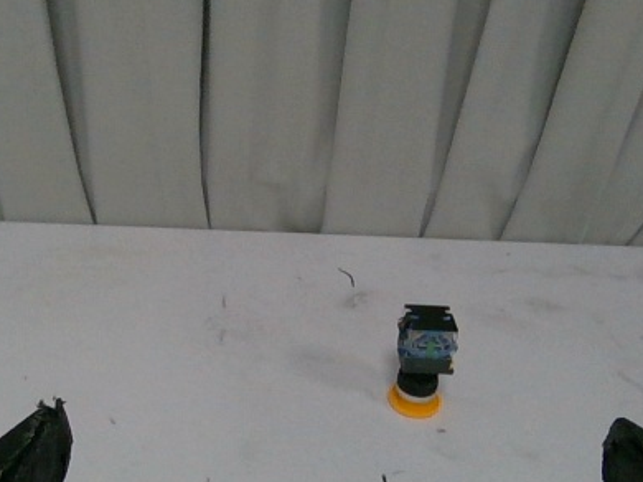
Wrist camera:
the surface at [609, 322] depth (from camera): 23.9 in
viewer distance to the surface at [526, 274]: 26.4 in
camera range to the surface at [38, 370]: 19.0 in
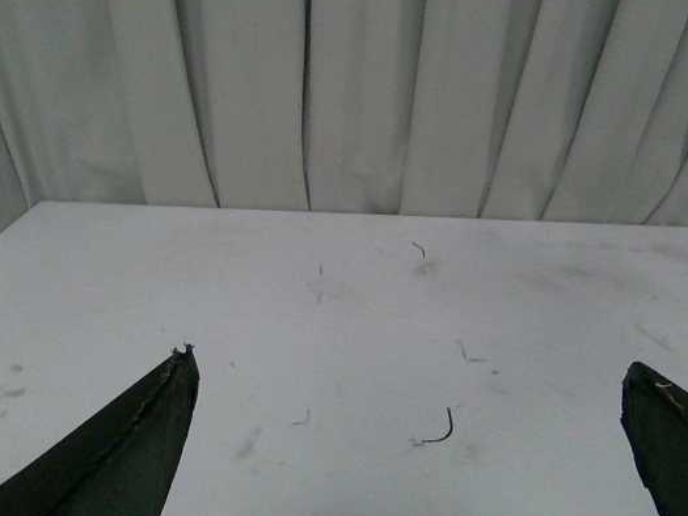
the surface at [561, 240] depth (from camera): 26.0 in
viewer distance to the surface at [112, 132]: 25.6 in
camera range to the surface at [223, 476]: 14.5 in
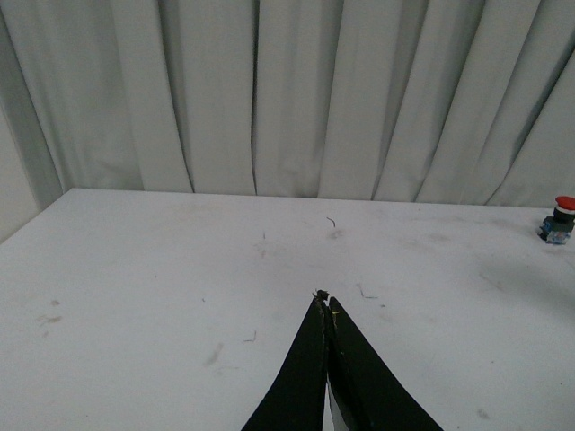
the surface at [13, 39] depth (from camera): 21.6 in
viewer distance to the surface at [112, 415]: 12.8 in
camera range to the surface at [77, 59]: 22.0 in
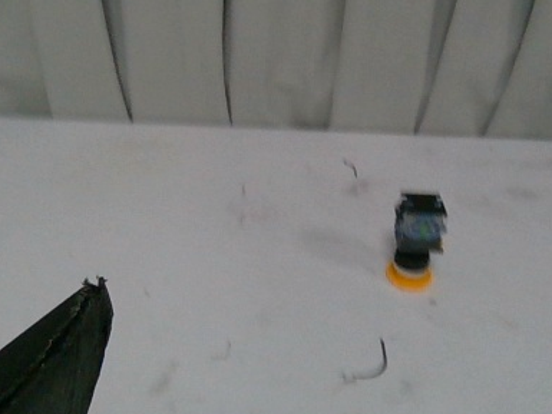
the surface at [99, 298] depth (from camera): 3.8 in
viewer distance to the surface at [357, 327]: 17.4 in
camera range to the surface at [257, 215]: 22.0 in
